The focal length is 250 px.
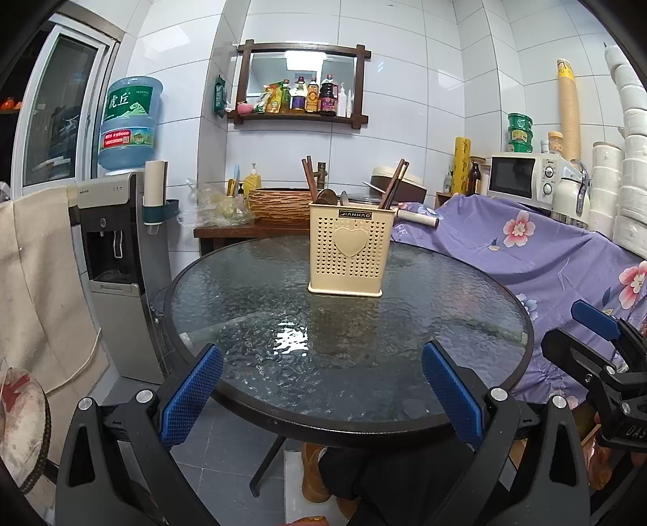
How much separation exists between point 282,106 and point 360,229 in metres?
1.102

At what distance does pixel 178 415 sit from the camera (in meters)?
0.064

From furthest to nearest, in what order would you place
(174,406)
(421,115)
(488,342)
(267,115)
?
(421,115) → (267,115) → (488,342) → (174,406)

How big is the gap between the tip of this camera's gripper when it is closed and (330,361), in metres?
0.164

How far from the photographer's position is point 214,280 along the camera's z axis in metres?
0.467

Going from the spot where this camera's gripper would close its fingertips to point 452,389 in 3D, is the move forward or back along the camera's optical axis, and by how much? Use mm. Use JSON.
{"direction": "back", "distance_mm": 54}

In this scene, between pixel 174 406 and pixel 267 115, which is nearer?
pixel 174 406

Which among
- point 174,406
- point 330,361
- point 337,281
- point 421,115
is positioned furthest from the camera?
point 421,115

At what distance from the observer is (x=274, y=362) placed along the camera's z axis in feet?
0.885

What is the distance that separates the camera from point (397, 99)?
1180mm

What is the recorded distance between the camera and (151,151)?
29.67 inches

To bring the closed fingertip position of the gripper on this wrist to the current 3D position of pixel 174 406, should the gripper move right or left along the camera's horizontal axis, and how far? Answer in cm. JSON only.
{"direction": "left", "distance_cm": 5.0}

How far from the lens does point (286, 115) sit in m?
1.116

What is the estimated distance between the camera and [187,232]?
969mm

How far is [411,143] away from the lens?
1289 mm

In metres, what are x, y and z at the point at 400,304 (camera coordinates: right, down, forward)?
(0.134, 0.057, 0.417)

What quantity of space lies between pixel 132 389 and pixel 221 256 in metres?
0.927

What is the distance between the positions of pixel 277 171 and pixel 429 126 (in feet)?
3.216

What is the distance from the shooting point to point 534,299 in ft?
1.905

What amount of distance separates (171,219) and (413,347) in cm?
107.2

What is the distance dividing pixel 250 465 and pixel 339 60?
201.9 centimetres

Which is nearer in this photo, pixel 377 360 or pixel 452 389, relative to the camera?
pixel 452 389

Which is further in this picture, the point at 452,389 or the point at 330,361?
the point at 330,361

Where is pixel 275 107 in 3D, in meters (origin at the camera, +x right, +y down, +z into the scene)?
(-0.248, -0.868, 1.079)

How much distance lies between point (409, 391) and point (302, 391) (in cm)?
11.4

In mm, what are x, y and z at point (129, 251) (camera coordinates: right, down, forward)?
(-712, -76, 705)

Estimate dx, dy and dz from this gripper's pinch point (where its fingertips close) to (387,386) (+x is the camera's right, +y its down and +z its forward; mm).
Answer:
(69, 88, 112)
